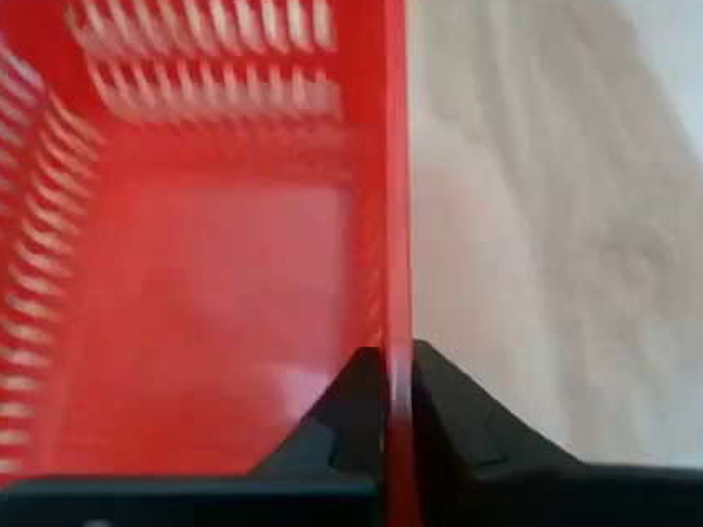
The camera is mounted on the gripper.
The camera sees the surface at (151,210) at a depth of 19 cm.
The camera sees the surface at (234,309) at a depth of 17 cm.
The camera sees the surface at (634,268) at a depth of 15 cm.
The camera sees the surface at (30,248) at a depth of 17 cm.
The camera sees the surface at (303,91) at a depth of 19 cm.
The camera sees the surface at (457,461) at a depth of 6 cm.
